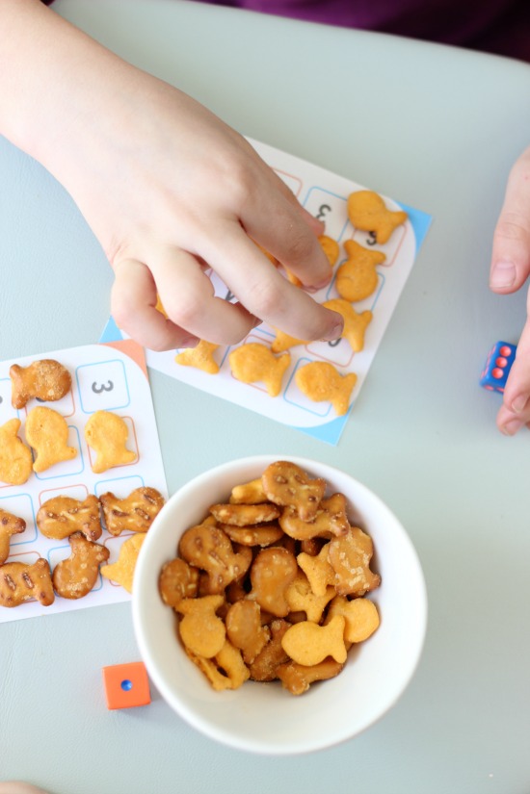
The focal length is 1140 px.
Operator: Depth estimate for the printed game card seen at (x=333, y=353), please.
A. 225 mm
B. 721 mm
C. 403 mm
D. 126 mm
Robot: C. 403 mm
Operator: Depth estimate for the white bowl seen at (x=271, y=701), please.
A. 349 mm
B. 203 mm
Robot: A. 349 mm
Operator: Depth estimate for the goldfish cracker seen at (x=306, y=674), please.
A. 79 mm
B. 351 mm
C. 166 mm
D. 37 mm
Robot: B. 351 mm
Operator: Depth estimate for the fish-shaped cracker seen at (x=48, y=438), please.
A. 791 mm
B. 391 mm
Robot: B. 391 mm
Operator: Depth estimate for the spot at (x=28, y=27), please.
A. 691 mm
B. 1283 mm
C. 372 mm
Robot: C. 372 mm
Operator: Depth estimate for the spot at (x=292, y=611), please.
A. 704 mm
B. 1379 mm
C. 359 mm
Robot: C. 359 mm
